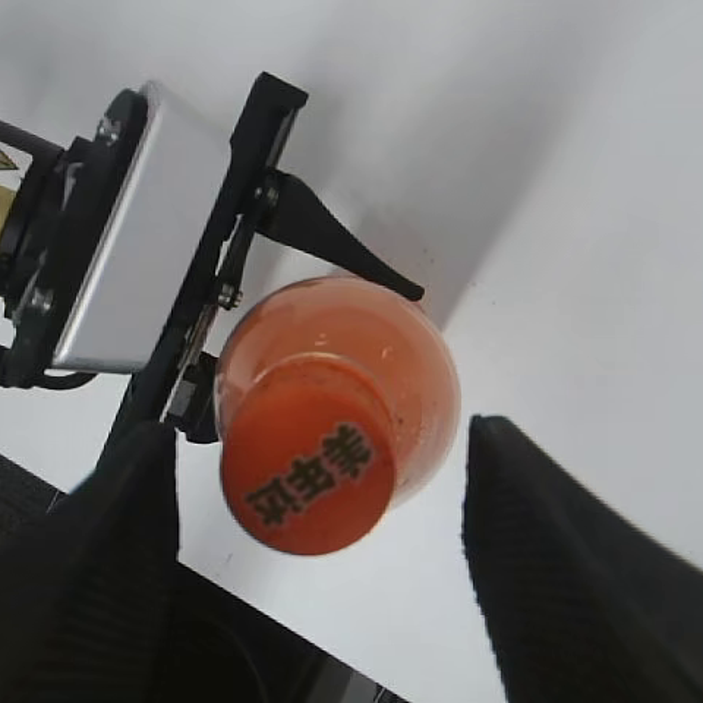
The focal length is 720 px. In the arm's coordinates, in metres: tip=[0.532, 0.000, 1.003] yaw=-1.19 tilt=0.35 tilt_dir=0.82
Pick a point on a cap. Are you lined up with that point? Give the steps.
Cap: at (309, 462)
Going straight down, the gripper lands at: (323, 475)
Gap right in the picture: about -0.001 m
Gap up in the picture: about 0.005 m
Picture right, in the arm's axes = (cos(yaw), sin(yaw)) = (cos(-1.19), sin(-1.19)) = (0.372, -0.928)
Picture up, in the arm's axes = (-sin(yaw), cos(yaw)) = (0.928, 0.372)
Move = gap right * picture right + gap up * picture up = -0.001 * (0.372, -0.928) + 0.005 * (0.928, 0.372) = (0.004, 0.003) m
Target = tip + move = (0.532, 0.000) + (0.004, 0.003) = (0.536, 0.003) m
Distance to move = sqrt(0.004^2 + 0.003^2) = 0.005 m
Lined up (within 0.02 m)? 0.005 < 0.02, so yes
